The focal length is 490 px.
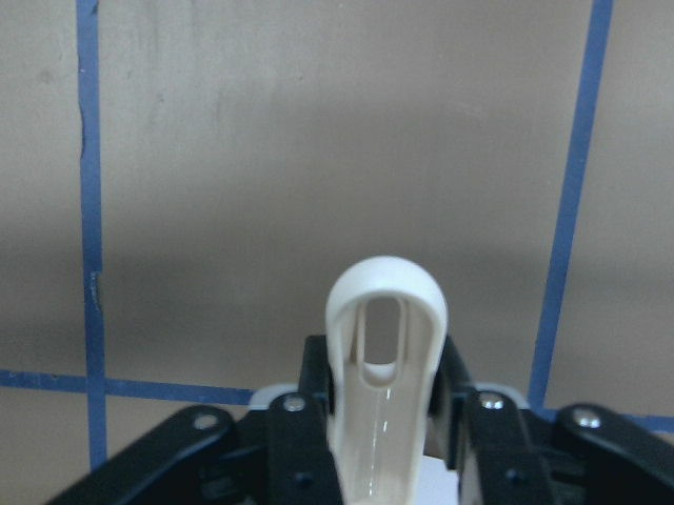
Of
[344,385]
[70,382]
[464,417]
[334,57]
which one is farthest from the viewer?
[70,382]

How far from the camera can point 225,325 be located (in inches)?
10.39

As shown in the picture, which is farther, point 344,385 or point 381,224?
point 381,224

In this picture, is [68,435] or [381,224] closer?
[381,224]

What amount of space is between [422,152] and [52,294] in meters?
0.21

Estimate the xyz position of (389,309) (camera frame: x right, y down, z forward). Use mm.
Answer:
(26, 32, 263)

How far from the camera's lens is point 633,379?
26.9cm

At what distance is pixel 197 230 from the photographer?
0.26 meters

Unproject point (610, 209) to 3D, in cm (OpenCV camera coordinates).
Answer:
(13.8, -2.1, 24.9)

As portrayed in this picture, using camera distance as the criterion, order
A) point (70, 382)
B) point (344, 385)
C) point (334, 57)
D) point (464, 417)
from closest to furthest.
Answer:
1. point (464, 417)
2. point (344, 385)
3. point (334, 57)
4. point (70, 382)

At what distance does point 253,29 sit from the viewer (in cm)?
23.6

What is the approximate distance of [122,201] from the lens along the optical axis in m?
0.25

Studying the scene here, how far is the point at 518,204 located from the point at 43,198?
0.24 m

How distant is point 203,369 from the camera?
269 millimetres

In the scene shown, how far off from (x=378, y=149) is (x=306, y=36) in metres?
0.07

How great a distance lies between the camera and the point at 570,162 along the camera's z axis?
246 millimetres

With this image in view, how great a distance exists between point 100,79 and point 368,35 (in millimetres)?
134

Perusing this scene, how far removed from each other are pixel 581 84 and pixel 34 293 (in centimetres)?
30.4

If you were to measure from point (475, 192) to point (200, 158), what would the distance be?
141 mm

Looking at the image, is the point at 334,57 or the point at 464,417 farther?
the point at 334,57

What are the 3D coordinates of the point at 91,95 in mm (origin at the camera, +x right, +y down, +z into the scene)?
(-125, -78, 243)

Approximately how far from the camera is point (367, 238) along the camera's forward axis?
25.6 centimetres

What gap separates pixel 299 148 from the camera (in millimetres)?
246
